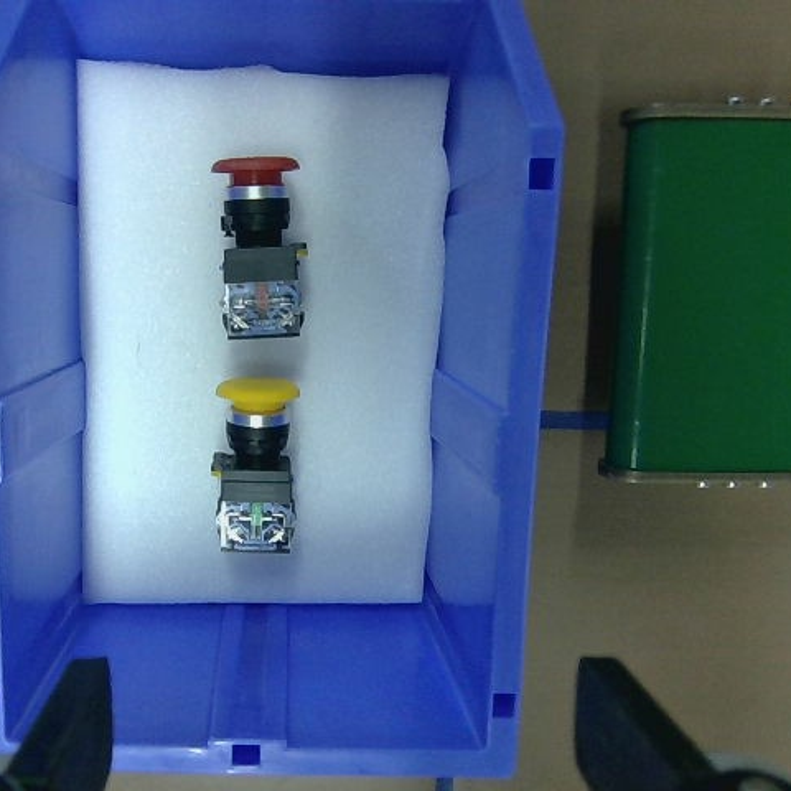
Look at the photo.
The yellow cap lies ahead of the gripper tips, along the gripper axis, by 18.5cm.
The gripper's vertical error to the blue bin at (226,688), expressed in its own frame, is 8.1cm down.
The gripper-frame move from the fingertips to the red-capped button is 3.1cm to the left, 13.4cm up and 17.7cm forward.
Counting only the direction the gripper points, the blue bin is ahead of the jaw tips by 15.1cm.
